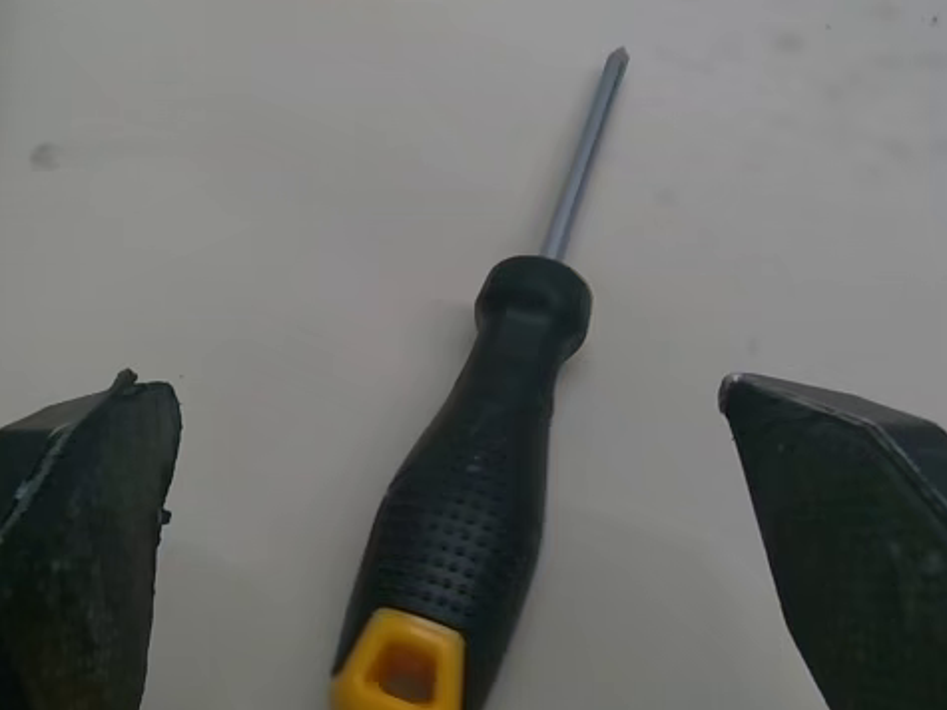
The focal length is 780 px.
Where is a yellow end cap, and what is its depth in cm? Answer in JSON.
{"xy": [399, 685], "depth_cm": 10.8}
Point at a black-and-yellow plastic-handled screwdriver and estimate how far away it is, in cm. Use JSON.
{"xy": [451, 553], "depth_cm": 11.2}
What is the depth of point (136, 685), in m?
0.077
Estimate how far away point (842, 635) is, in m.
0.072
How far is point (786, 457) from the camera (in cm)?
8.3
